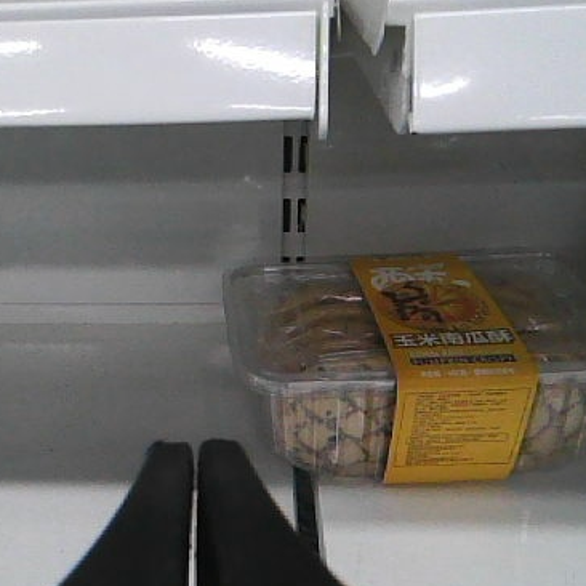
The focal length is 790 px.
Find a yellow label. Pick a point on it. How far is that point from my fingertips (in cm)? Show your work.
Where the fingertips would meet: at (190, 497), depth ≈ 12.0 cm
Yellow label: at (466, 367), depth ≈ 40.5 cm
Ahead = object depth - fingertip depth = 40.5 - 12.0 = 28.5 cm
Right of the fingertips ≈ 14.1 cm
Down from the fingertips ≈ 0.4 cm
Distance = sqrt(ahead^2 + right^2 + down^2) = sqrt(28.5^2 + 14.1^2 + 0.4^2) = 31.8 cm
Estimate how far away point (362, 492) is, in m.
0.455
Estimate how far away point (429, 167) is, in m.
0.570
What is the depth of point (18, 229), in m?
0.632
